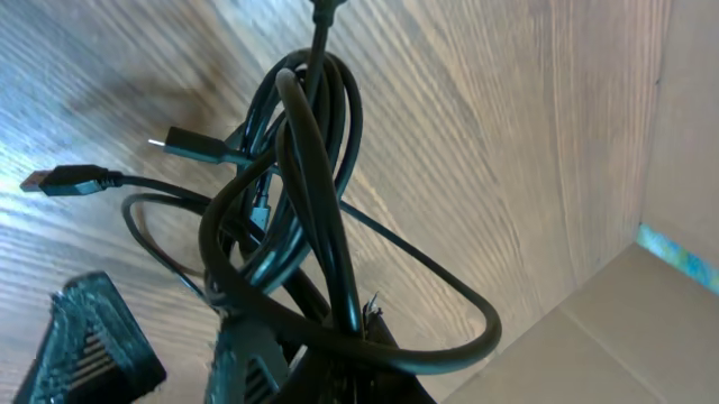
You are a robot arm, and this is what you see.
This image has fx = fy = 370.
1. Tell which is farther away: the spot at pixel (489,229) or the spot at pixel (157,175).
The spot at pixel (489,229) is farther.
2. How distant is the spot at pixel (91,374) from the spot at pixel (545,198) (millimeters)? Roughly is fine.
Around 509 mm.
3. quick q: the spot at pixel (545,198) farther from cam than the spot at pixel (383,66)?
Yes.
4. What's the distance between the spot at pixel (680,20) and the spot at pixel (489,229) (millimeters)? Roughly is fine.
Around 307 mm, point to point.
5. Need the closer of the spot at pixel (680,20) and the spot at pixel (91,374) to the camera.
The spot at pixel (91,374) is closer.
